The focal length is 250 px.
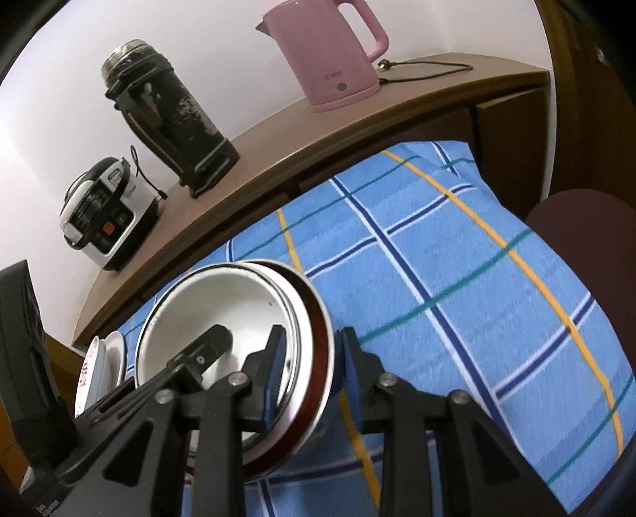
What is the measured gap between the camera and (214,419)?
0.057m

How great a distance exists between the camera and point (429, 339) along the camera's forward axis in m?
0.137

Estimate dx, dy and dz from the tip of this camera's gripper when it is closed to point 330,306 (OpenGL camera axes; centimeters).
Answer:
(1.4, 1.0, -5.8)

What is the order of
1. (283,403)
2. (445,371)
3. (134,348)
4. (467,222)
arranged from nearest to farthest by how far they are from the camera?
(283,403) < (445,371) < (467,222) < (134,348)

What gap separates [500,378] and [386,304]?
0.096m

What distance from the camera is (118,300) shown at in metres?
0.360

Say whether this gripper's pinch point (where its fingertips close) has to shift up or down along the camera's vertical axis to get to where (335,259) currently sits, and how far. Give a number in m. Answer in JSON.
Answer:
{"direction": "up", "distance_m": 0.047}

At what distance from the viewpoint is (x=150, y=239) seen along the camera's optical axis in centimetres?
39.8

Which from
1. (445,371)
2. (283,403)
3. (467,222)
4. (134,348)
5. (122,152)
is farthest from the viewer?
(122,152)

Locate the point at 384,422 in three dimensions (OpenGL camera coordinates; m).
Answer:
(0.023, -0.048, -0.064)

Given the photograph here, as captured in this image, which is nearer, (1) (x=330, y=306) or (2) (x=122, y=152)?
(1) (x=330, y=306)

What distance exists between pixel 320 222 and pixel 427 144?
190mm

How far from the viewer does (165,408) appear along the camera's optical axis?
2.39 inches

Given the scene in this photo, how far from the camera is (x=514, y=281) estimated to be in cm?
12.4

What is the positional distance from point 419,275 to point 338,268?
0.069m

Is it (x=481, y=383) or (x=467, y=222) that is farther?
(x=467, y=222)

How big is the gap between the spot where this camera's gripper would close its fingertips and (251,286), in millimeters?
45

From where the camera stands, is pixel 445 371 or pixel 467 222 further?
pixel 467 222

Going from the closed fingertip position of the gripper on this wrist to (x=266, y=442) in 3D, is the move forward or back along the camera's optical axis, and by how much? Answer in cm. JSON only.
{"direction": "back", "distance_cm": 5.3}

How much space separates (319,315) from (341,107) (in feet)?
1.260

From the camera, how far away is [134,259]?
0.385 metres

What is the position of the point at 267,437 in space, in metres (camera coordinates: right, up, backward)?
(-0.017, -0.064, -0.077)

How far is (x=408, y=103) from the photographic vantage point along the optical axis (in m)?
0.259

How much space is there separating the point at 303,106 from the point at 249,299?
510 millimetres

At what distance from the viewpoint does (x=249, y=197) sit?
31.2 centimetres

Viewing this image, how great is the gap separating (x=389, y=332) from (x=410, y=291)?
0.034 m

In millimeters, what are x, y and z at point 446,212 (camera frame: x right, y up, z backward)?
(119, 52, -184)
